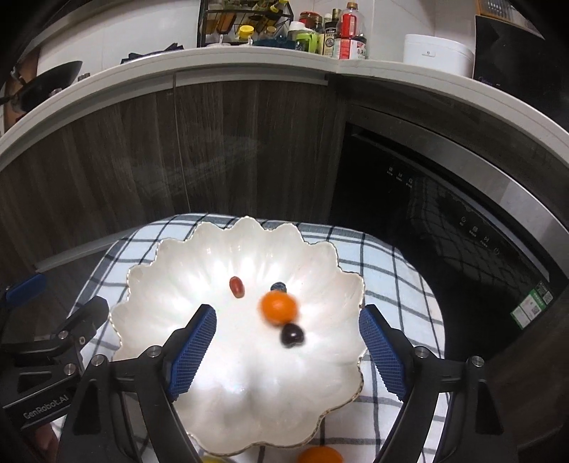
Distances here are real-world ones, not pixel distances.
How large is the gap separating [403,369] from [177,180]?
1.694 feet

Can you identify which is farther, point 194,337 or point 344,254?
point 344,254

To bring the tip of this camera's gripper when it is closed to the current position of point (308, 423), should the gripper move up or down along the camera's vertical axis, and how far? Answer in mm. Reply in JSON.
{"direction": "down", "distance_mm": 110}

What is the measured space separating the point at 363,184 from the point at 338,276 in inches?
12.99

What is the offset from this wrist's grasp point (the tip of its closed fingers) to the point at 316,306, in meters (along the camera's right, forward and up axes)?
(0.036, 0.140, -0.039)

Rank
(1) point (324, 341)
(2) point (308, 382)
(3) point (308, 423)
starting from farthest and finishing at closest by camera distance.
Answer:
(1) point (324, 341)
(2) point (308, 382)
(3) point (308, 423)

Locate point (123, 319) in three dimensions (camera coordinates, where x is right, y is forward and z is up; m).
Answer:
(-0.183, 0.184, -0.082)

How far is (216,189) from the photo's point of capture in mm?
501

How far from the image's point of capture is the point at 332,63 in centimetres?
37.6

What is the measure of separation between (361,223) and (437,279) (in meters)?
0.251

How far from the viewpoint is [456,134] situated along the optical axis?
0.246 meters

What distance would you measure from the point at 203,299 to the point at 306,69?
20.11 inches

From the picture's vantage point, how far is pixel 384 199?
1.492 ft

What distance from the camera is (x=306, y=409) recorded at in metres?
0.161

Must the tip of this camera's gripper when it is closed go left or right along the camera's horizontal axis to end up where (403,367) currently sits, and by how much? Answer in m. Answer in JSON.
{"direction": "right", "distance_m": 0.042}

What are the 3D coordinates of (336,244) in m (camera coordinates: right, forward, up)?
(0.086, 0.377, 0.002)

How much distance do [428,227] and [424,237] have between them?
0.024 metres

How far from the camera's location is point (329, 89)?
444 mm

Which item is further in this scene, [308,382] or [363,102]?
[363,102]

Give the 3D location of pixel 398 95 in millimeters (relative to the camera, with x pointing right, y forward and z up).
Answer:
(219, 318, 298)

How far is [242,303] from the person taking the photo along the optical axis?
27.8 cm

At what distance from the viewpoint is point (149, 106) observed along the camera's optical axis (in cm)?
30.5

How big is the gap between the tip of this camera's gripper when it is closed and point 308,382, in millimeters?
128

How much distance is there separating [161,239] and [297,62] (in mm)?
462

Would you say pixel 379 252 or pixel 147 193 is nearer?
pixel 379 252

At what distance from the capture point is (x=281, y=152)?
0.513m

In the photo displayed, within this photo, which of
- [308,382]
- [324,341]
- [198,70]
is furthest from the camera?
[198,70]
